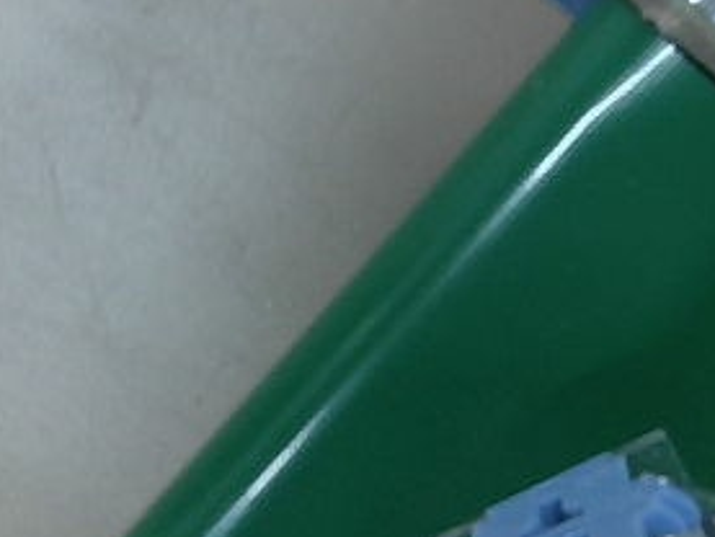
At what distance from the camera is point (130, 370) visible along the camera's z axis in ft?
0.912

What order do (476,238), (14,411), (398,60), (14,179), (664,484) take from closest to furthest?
(664,484), (476,238), (398,60), (14,179), (14,411)

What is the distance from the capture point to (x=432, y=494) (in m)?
0.195

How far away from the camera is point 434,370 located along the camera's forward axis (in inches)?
7.39

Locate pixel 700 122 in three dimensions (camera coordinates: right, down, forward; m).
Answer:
(0.050, -0.021, 0.169)

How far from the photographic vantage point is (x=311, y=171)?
255 mm

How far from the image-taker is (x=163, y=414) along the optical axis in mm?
281

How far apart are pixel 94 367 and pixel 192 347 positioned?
23mm

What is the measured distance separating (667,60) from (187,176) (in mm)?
123

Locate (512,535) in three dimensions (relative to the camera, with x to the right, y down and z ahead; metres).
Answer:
(0.020, 0.034, 0.153)

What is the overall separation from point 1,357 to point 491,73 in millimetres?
127

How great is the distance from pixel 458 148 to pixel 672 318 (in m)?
0.081

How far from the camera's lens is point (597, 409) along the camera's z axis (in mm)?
187

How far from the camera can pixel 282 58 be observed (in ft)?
0.812

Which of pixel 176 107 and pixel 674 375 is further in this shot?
pixel 176 107

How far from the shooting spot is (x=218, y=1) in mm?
245

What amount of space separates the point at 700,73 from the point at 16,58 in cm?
14.8

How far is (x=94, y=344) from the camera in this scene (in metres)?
0.277

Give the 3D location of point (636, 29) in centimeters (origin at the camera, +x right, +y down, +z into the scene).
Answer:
(4.0, -3.4, 16.7)

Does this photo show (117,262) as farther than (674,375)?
Yes

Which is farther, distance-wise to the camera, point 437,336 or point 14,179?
point 14,179

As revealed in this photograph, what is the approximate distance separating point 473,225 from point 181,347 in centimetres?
11.2

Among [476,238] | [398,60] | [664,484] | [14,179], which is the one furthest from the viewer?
[14,179]
